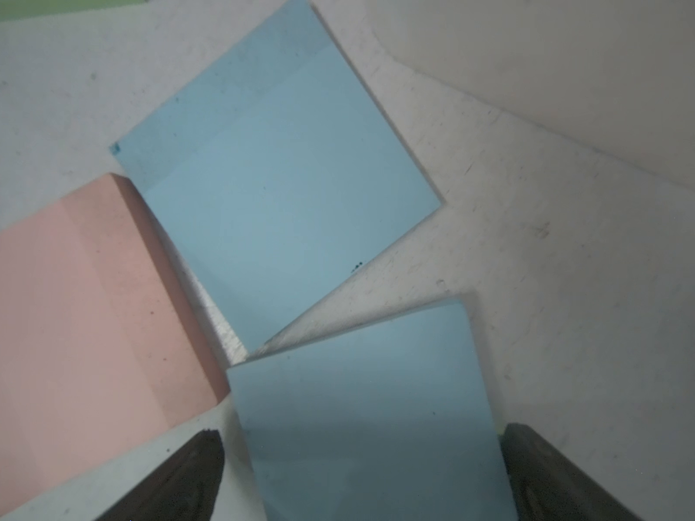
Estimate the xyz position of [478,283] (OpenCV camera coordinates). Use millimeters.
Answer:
(44, 7, 101)

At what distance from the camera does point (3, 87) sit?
9.2 cm

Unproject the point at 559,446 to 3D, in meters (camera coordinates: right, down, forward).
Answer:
(0.072, 0.059, 0.102)

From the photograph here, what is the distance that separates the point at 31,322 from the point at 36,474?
0.045 metres

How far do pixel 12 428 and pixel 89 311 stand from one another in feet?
0.142

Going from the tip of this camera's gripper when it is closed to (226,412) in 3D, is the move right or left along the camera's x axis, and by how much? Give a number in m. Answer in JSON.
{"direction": "left", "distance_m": 0.041}

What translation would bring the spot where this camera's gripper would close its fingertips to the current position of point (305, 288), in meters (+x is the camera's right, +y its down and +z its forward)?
(-0.014, -0.045, 0.002)

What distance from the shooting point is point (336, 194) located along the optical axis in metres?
0.097

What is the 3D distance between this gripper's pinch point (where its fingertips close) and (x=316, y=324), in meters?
0.035

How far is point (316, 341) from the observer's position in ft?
0.293

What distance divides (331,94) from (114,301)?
0.094 metres

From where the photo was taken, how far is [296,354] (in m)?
0.088

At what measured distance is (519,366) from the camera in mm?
101

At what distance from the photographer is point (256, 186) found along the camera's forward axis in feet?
0.314

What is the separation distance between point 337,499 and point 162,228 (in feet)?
0.326

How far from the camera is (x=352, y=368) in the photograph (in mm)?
89

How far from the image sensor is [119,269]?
0.088 meters

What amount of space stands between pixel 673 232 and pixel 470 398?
8.9cm

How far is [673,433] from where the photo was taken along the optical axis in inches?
4.11

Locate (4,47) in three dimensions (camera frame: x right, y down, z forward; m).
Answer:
(-0.114, -0.066, 0.092)

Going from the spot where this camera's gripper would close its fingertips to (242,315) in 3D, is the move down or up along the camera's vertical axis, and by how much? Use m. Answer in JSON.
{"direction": "up", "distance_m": 0.036}

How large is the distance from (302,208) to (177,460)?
7.8 centimetres
